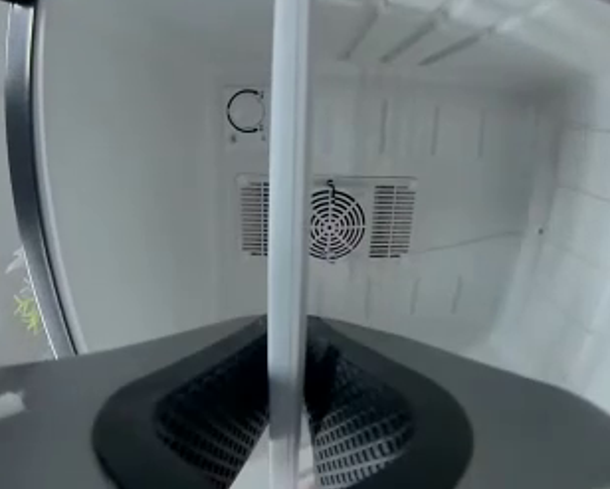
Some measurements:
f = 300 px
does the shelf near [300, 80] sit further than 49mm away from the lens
yes
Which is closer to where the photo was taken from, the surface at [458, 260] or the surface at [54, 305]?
the surface at [54, 305]
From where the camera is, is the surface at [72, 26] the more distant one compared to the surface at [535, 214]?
no
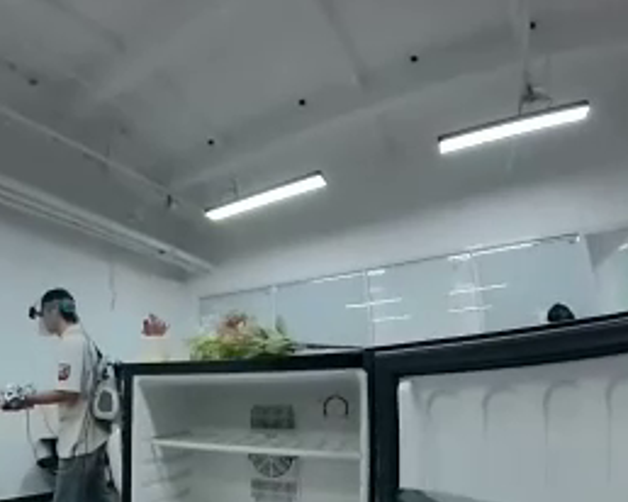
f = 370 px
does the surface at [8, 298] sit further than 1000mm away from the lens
yes
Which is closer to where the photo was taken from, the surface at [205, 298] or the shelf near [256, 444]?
the shelf near [256, 444]
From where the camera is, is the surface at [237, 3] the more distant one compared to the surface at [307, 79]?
no
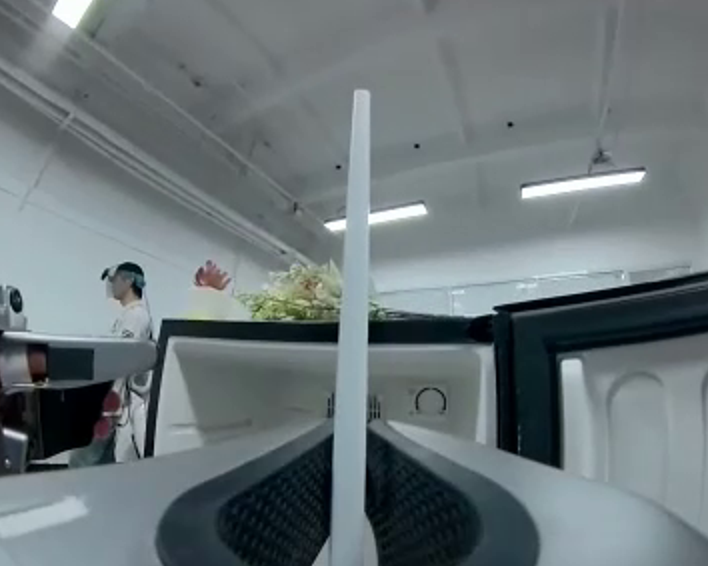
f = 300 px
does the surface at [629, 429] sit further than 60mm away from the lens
yes
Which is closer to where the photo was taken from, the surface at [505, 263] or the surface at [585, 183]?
the surface at [585, 183]
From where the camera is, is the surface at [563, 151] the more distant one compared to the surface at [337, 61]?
yes
